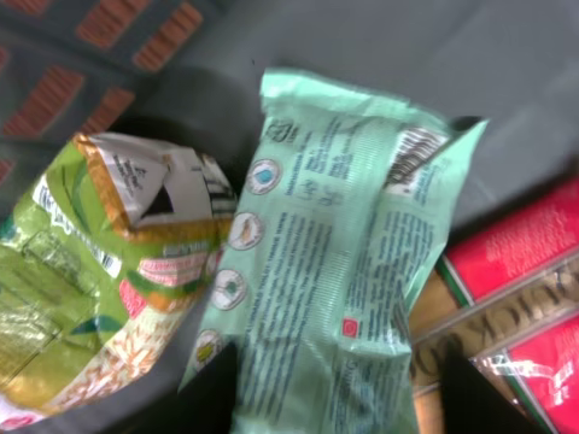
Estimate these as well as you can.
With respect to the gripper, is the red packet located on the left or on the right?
right

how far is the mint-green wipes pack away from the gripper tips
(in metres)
0.045

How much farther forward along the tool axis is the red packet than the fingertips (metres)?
0.025

